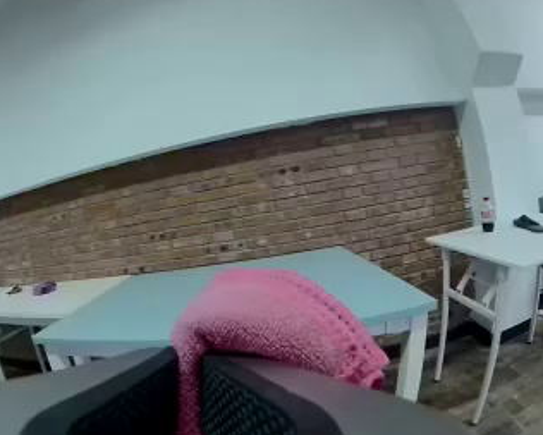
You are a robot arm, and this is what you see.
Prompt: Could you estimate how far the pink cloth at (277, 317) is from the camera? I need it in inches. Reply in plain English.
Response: It's about 3.9 inches away.

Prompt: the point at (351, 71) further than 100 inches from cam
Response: no

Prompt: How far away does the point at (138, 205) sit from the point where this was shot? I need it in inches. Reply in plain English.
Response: 52.7 inches.

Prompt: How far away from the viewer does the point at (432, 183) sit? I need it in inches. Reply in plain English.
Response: About 56.6 inches.

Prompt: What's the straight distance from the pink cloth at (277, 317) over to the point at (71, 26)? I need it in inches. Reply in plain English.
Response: About 79.6 inches apart.

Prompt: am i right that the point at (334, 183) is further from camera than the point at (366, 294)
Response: yes

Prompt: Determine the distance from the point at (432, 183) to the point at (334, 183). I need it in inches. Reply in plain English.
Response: I get 22.8 inches.

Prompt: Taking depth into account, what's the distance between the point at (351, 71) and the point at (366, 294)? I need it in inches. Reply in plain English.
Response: Around 42.4 inches.

